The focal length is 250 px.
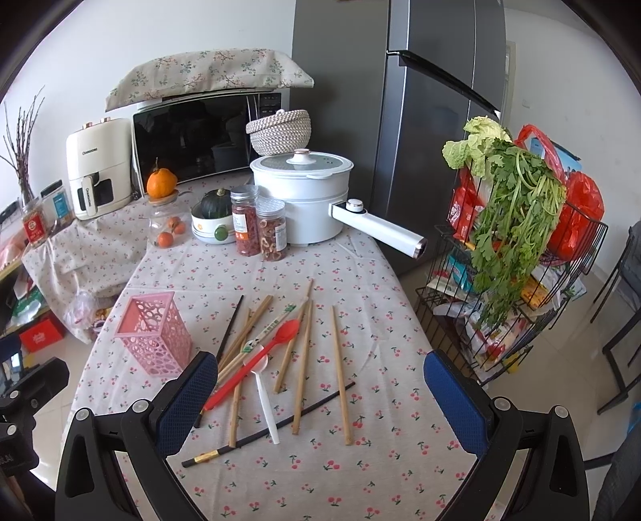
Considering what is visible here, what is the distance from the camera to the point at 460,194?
0.409 m

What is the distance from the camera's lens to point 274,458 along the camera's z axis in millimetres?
221

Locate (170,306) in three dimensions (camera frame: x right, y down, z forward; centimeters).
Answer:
(-19.1, 3.0, 26.7)

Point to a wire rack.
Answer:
[521, 320]

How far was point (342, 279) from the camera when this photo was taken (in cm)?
47.7

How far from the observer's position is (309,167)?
1.578 ft

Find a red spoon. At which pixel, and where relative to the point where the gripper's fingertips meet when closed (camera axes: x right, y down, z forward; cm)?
[256,360], offset (-9.0, 7.0, 18.5)

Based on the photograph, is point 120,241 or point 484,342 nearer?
point 484,342

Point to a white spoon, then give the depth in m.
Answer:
[266, 400], 0.275 m

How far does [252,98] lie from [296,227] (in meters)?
0.435

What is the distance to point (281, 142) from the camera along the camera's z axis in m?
0.516

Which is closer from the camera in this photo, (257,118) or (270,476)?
(270,476)

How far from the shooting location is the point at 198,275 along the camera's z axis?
0.463 meters

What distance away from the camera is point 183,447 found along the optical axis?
0.697 ft

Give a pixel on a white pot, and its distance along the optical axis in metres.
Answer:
(308, 200), 0.474 metres

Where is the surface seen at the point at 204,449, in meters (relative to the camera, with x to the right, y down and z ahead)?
(-0.139, 0.197, 0.218)

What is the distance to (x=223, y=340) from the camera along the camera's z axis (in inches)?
13.66

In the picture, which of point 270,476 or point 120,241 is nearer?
point 270,476

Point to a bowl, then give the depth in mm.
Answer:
[208,232], 511 mm

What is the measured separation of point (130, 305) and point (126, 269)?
507mm

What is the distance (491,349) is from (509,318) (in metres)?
0.070

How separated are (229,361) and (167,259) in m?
0.331
